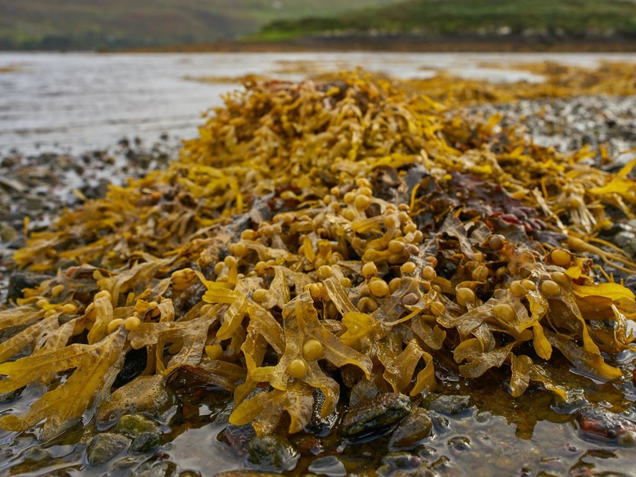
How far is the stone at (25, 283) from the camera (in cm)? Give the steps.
Edges: (8, 299), (45, 274)
Physical size ≈ 4.5 cm
Apparent size = √((45 − 8)² + (299 − 274)²) = 45 px
Focal length ≈ 660 px
Distance = focal length × physical size ÷ apparent size = 660 × 4.5 ÷ 45 = 66.0 cm
